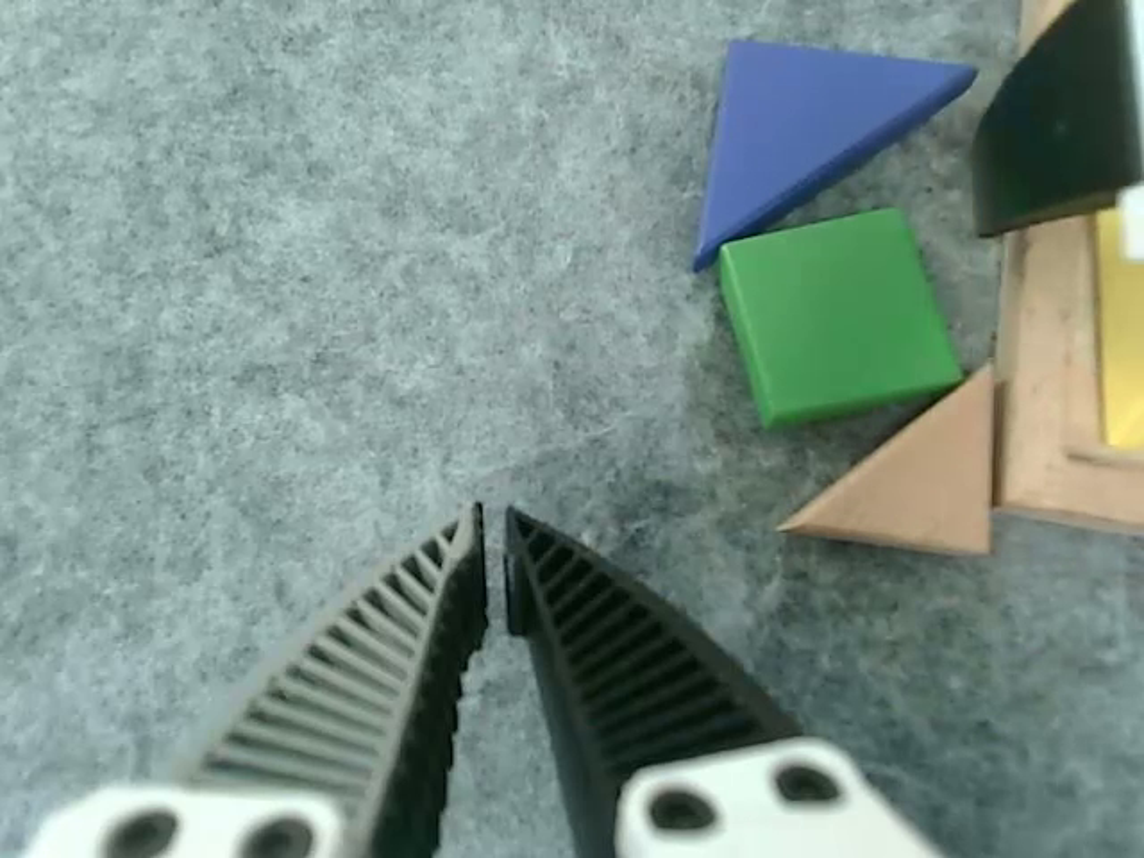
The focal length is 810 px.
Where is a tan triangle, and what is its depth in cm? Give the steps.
Pixel: (912, 487)
Edges: (883, 445), (967, 552)
Size in pixels = √((967 − 883)² + (552 − 445)²) = 136 px
Physical size ≈ 2.2 cm
Distance = focal length × physical size / size in pixels = 810 × 2.2 / 136 = 13.1 cm
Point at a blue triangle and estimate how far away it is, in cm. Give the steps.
Pixel: (803, 126)
Edges: (750, 40), (840, 178)
Size in pixels = √((840 − 750)² + (178 − 40)²) = 165 px
Physical size ≈ 3.3 cm
Distance = focal length × physical size / size in pixels = 810 × 3.3 / 165 = 16.2 cm
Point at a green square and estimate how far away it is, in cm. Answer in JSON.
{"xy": [837, 313], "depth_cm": 14.7}
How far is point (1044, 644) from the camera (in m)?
0.142
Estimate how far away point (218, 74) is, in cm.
17.4
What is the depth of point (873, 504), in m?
0.139
